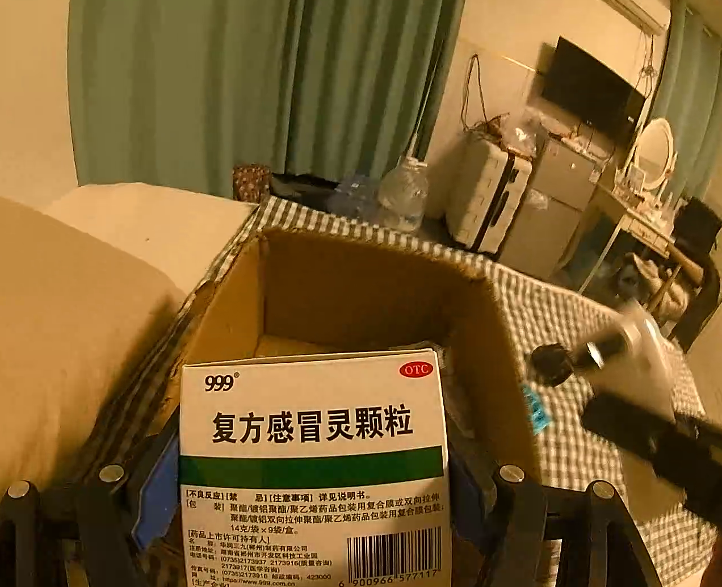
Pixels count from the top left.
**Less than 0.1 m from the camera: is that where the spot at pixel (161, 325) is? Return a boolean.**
false

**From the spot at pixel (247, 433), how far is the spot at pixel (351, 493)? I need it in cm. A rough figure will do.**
3 cm

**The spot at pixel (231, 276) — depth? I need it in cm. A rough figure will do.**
25 cm

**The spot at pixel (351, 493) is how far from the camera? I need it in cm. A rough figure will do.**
8 cm

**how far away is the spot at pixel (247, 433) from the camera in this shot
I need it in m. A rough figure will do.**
0.09 m

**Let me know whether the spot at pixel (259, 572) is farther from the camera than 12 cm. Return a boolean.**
false

